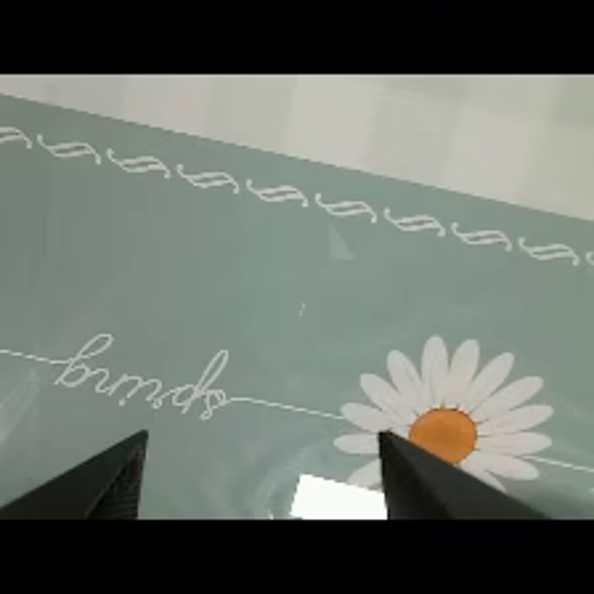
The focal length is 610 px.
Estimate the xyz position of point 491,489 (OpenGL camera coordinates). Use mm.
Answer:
(57, -39, -149)

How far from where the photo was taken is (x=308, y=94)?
292 millimetres

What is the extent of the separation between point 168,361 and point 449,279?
0.527 ft

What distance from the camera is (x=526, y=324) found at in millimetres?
325

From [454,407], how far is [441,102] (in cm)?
16.2

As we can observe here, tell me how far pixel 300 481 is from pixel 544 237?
0.192 m

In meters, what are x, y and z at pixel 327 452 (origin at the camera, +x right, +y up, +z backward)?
(0.041, -0.072, -0.359)

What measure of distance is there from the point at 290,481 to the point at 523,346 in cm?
15.4

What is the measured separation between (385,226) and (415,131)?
48 mm

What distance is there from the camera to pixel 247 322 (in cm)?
33.5

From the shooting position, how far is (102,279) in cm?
33.2

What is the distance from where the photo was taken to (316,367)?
34.0 cm

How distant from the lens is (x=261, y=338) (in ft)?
1.109

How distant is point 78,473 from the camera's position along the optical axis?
156 millimetres

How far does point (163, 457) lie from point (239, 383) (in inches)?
2.74

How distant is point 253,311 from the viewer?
33.3 cm

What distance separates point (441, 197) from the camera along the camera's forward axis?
306 millimetres

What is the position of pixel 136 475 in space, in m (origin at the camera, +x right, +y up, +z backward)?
(-0.036, -0.043, -0.180)
